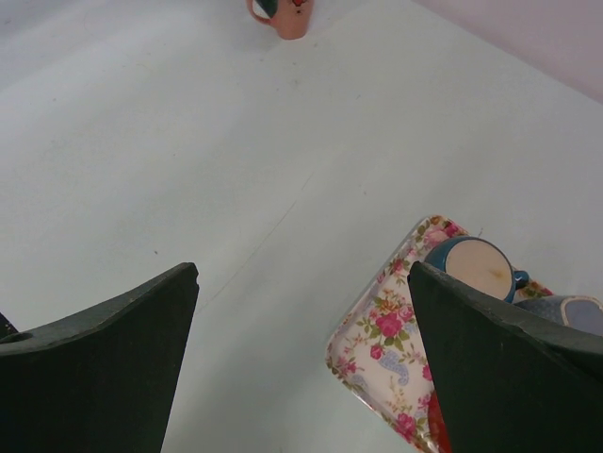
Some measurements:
1. Please say whether the floral tray located at (375, 353) lies to the right of the robot's hand.
yep
2. The blue mug located at (472, 260): left or right of the hand?
right
3. From the tips of the fingers, how far forward along the approach axis is the floral tray located at (375, 353)? (Unit: cm) Roughly is fine. Digits only.
5
